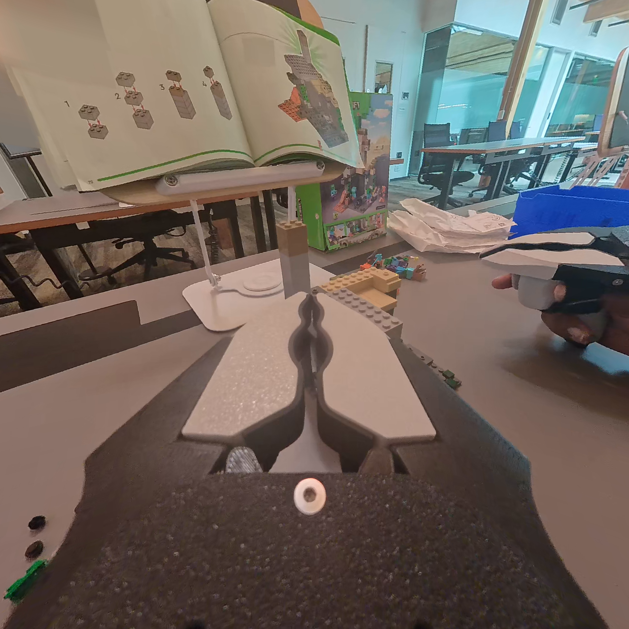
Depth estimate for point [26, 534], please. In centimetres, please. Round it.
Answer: About 17 centimetres.
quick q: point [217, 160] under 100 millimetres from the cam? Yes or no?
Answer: No.
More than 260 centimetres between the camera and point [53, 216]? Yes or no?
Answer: No.
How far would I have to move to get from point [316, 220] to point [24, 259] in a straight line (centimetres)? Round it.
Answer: About 355 centimetres.
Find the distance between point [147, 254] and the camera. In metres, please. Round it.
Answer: About 2.07 metres.
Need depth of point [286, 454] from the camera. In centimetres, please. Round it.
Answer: About 20 centimetres.
